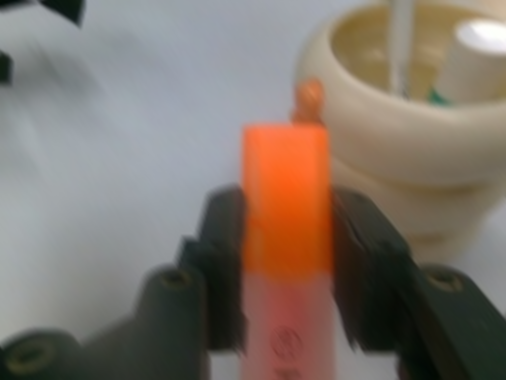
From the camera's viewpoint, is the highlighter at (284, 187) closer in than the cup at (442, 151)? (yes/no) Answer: Yes.
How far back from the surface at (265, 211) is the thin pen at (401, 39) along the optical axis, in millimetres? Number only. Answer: 84
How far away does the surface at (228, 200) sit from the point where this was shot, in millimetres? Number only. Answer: 90
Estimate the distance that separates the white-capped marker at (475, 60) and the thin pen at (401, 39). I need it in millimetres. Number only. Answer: 33
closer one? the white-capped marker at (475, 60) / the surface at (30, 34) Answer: white-capped marker at (475, 60)
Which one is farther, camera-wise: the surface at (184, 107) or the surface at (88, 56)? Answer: surface at (88, 56)
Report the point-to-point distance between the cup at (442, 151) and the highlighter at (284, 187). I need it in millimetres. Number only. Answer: 70
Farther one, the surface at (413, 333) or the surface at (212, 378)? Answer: surface at (212, 378)
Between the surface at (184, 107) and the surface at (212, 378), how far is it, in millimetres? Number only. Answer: 191
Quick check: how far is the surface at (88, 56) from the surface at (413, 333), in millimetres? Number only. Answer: 355
